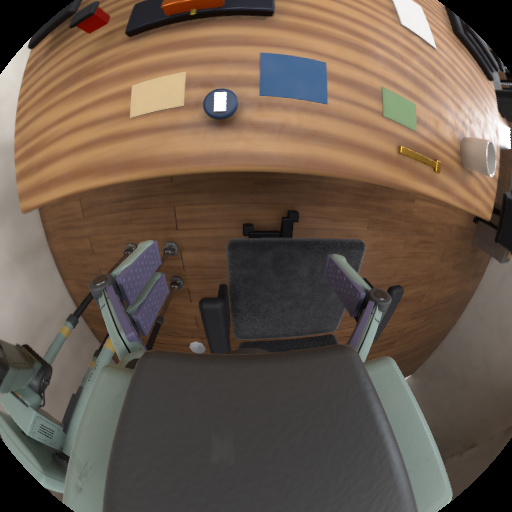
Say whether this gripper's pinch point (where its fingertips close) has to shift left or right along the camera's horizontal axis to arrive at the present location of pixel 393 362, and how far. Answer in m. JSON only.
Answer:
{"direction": "right", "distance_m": 0.046}

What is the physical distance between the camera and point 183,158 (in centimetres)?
23.0

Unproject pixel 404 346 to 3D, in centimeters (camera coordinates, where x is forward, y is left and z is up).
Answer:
(205.1, -229.7, -140.0)

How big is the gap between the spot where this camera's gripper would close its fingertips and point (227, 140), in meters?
0.192

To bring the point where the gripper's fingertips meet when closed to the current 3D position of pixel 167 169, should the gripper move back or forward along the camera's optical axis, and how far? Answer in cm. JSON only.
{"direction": "forward", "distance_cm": 10.3}

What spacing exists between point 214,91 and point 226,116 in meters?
0.040

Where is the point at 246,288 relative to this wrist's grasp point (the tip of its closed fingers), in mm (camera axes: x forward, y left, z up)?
(533, 26, -108)

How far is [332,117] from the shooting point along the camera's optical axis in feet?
0.690

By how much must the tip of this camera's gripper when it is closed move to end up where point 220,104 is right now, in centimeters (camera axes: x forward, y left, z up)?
(4.1, 3.4, 18.9)

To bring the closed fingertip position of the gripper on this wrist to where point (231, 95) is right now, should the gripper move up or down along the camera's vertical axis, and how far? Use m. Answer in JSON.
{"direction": "up", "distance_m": 0.203}

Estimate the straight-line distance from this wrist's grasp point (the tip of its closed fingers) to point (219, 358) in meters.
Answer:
0.112

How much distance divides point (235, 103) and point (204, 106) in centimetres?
3.8

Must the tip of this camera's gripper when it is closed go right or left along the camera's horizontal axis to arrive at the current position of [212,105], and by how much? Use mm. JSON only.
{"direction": "left", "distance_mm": 45}

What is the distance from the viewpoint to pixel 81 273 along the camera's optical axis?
3.703ft

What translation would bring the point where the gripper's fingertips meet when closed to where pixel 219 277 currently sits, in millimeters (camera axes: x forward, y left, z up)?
(1076, 229, -132)

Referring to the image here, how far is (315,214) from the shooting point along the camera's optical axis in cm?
104.6

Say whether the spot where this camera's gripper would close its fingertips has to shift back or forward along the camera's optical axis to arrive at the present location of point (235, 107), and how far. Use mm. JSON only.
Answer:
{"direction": "forward", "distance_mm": 48}

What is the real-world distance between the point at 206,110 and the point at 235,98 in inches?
1.51

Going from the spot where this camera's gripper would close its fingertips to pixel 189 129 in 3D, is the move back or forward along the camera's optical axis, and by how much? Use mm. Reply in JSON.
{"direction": "forward", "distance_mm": 79}

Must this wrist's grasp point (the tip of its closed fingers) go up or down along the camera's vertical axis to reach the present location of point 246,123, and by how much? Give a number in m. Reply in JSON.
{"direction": "up", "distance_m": 0.188}
